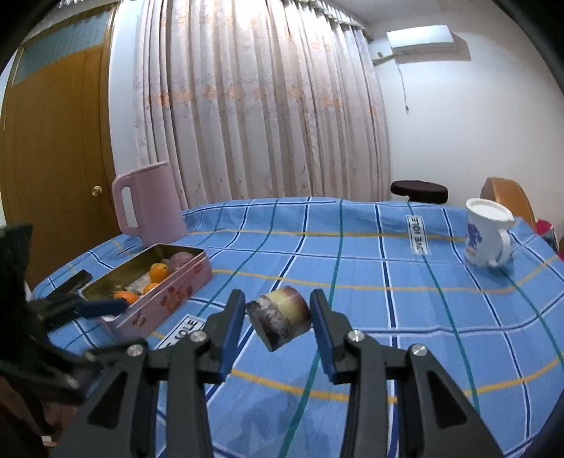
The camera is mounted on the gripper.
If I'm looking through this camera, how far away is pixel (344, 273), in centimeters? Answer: 30.5 centimeters
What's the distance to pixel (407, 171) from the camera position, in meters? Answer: 2.120 meters
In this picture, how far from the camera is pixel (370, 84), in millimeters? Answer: 1764 millimeters
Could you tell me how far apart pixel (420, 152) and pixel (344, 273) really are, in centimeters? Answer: 246.9 centimeters
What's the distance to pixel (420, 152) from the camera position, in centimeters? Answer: 191.0 centimeters
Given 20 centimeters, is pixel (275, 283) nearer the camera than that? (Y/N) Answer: N
